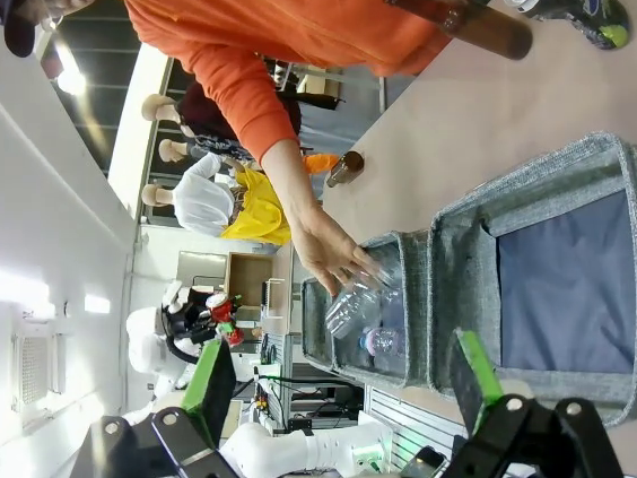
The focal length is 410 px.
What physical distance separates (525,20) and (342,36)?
1.012 feet

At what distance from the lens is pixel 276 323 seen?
2524 mm

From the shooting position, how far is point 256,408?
264.4cm

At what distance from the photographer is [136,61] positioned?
5175 mm

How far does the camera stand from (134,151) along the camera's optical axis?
5.128 metres

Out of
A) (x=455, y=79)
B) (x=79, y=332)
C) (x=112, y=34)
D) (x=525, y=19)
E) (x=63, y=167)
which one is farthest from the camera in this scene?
(x=112, y=34)

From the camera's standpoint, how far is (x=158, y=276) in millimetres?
5424

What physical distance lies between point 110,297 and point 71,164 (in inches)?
76.33

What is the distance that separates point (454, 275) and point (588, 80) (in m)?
0.283

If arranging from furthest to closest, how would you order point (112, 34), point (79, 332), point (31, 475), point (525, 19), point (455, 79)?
point (112, 34)
point (79, 332)
point (31, 475)
point (455, 79)
point (525, 19)

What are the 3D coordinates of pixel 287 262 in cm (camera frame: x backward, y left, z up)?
(-257.6, 19.6, -14.9)

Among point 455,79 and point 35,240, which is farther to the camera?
point 35,240

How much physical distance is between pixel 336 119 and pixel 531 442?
2.317 metres

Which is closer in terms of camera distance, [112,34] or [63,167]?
[63,167]

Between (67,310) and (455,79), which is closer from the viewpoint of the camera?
(455,79)

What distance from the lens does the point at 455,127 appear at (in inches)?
23.46

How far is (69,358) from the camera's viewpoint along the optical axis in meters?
3.115

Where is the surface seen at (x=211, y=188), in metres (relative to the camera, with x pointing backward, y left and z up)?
(-2.423, 0.649, 0.307)

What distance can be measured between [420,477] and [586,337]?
466 millimetres

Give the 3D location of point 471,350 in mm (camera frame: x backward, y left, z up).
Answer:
(-121, -48, -36)

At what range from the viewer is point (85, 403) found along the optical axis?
3405mm

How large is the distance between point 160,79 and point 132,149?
43.47 inches

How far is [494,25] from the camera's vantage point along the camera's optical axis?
41.0 cm
